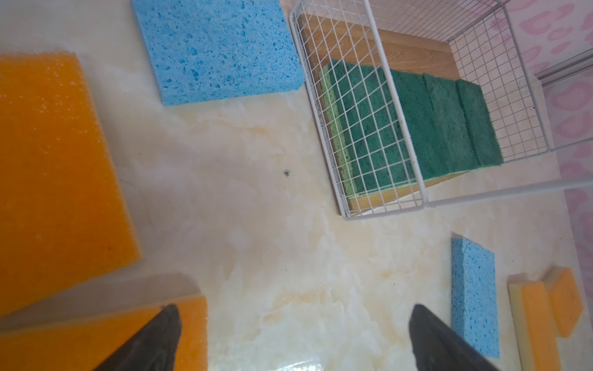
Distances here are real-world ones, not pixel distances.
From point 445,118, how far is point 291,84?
0.666ft

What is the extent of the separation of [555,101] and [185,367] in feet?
3.179

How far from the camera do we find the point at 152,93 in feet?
0.533

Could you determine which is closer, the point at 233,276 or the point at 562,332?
the point at 233,276

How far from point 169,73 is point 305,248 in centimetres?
15.8

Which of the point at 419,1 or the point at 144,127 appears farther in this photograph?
the point at 419,1

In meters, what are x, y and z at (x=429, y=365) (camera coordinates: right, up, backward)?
(0.046, -0.058, -0.082)

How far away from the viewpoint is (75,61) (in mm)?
128

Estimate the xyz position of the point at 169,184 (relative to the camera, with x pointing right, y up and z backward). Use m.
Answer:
(-0.086, 0.001, -0.157)

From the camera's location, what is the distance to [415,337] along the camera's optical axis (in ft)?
0.297

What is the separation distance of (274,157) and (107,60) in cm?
12.8

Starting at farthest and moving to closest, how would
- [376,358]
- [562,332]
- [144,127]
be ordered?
1. [562,332]
2. [376,358]
3. [144,127]

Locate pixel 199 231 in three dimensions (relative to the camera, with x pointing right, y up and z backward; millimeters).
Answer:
(-67, -30, -161)

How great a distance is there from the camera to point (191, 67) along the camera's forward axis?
16.3 cm

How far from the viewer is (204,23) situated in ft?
0.570

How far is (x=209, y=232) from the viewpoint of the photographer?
16.4 centimetres

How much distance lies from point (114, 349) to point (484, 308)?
370 mm

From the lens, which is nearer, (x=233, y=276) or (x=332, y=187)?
(x=233, y=276)

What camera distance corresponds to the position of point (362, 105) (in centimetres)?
21.5

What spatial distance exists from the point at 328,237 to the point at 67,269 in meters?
0.173

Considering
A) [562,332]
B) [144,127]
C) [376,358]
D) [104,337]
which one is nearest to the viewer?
[104,337]

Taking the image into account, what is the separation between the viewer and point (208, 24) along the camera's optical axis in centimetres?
17.5

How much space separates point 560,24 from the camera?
20.74 inches
